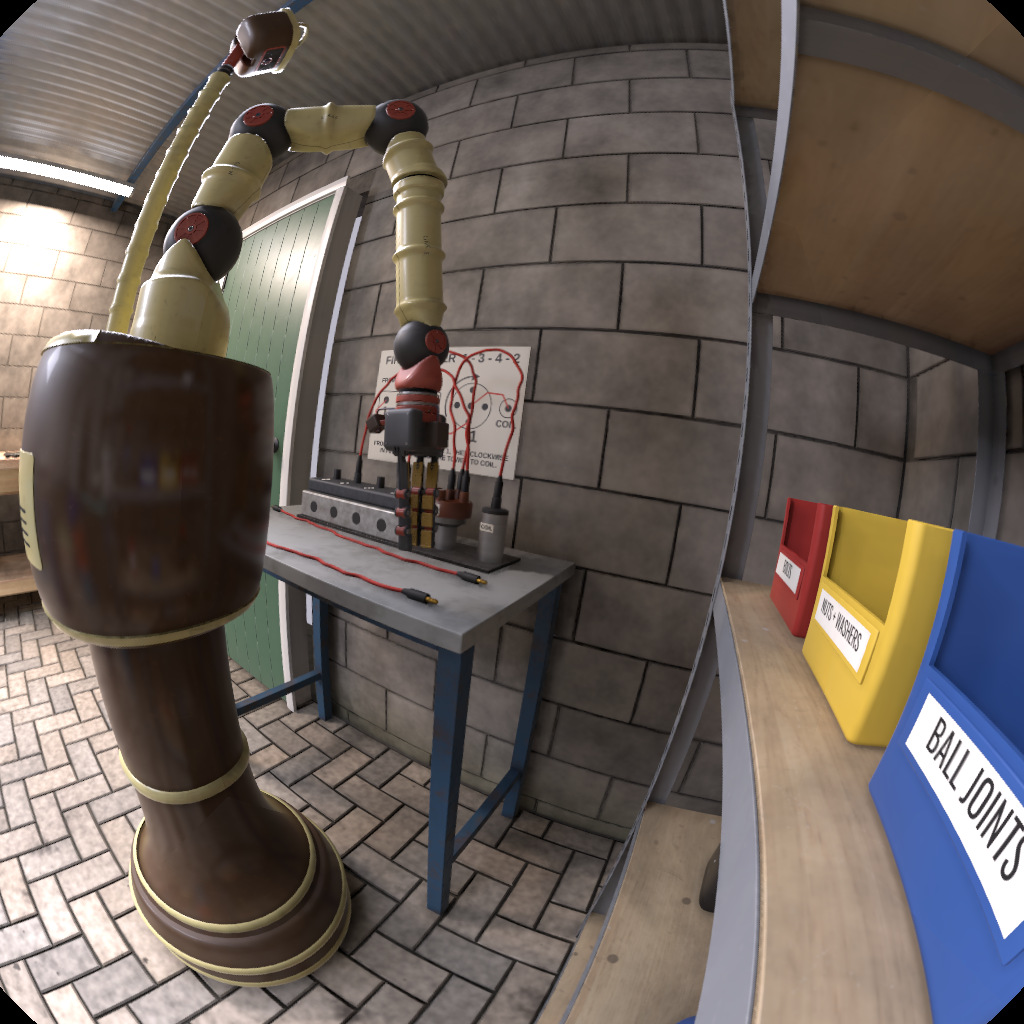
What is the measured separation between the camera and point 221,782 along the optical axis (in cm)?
46.0

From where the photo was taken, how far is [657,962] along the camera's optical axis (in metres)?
0.273

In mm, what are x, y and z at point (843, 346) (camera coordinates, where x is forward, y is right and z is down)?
(688, 744, -371)

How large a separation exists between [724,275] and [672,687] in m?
0.990

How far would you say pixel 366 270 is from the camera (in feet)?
4.011

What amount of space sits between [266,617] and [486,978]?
1.409m

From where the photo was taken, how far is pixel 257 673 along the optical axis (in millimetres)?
1496

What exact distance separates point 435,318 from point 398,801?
1305mm

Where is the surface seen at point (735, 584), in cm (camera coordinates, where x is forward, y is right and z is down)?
(49.8, 29.5, 9.6)

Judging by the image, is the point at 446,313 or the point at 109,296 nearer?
the point at 446,313

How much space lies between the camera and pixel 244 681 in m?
1.479

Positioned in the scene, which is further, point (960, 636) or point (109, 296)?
point (109, 296)

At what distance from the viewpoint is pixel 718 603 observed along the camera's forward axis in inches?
18.58

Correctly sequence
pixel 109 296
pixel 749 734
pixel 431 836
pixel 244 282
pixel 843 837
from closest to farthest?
pixel 843 837
pixel 749 734
pixel 431 836
pixel 244 282
pixel 109 296

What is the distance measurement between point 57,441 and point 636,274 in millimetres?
1108

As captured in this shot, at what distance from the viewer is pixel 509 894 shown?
2.545 ft

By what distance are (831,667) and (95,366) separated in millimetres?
675

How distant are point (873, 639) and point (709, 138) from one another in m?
1.275

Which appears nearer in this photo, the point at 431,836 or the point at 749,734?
the point at 749,734

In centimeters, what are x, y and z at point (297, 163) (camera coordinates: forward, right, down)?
(142.3, -109.2, -177.4)

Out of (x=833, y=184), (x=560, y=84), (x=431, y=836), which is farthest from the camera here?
(x=560, y=84)

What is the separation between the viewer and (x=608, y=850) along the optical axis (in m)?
0.940

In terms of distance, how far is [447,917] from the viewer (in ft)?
2.204
